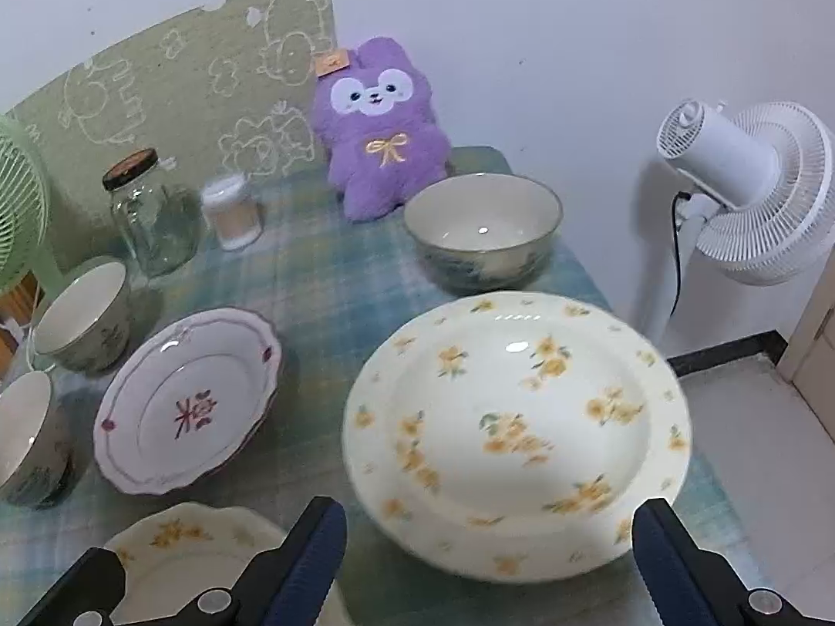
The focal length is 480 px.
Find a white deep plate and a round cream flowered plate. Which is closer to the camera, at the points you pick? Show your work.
White deep plate: pixel (197, 386), depth ~ 33.1 cm
Round cream flowered plate: pixel (510, 429), depth ~ 30.0 cm
Comparison: 30.0 < 33.1
Closer: round cream flowered plate
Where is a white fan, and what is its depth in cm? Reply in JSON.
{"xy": [771, 174], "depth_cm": 50.3}
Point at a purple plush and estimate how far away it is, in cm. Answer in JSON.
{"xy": [373, 115], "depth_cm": 42.4}
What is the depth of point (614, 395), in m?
0.298
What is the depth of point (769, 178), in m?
0.505
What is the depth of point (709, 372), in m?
1.244
